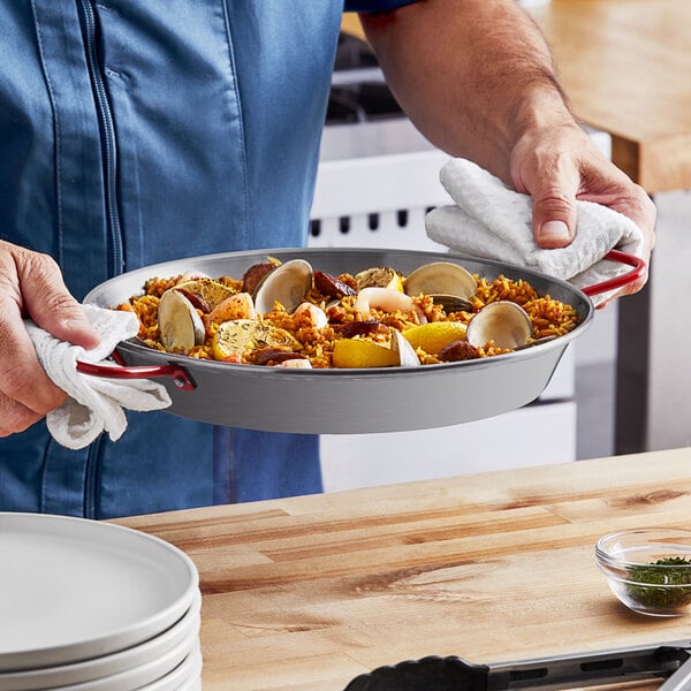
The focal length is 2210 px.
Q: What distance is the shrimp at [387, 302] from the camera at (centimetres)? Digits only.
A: 143.0
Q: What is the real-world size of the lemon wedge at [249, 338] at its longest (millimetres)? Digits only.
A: 52
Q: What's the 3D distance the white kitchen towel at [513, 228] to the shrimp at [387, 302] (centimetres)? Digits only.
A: 13.8
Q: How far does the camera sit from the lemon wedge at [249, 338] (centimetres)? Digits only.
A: 136.0
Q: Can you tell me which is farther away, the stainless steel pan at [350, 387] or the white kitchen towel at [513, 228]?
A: white kitchen towel
